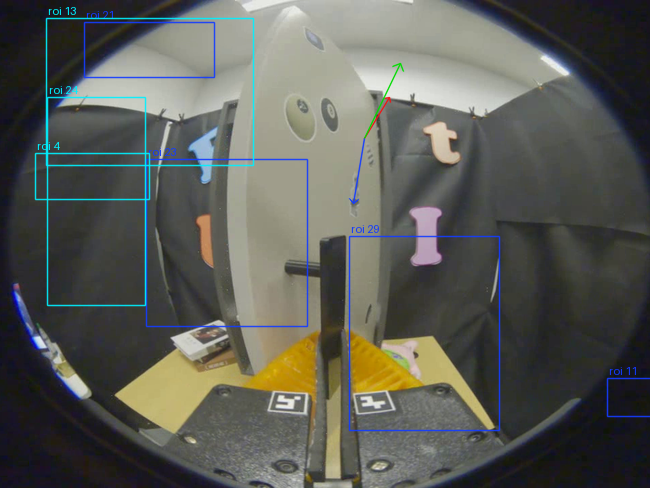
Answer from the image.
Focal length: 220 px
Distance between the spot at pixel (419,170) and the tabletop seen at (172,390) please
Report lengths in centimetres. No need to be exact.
It comes to 144 cm.

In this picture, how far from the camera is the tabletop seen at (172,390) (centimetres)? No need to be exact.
Somewhere near 44 cm.

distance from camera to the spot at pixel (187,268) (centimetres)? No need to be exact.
Around 104 cm.

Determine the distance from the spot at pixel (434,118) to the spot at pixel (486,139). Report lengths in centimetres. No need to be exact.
Estimated: 33 cm.

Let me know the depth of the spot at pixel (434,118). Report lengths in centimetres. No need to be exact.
Roughly 91 cm.

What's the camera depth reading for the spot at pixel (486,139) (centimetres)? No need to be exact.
86 cm from the camera.

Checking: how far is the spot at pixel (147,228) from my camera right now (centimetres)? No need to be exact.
Roughly 93 cm from the viewpoint.

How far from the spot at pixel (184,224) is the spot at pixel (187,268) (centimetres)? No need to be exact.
They're about 27 cm apart.

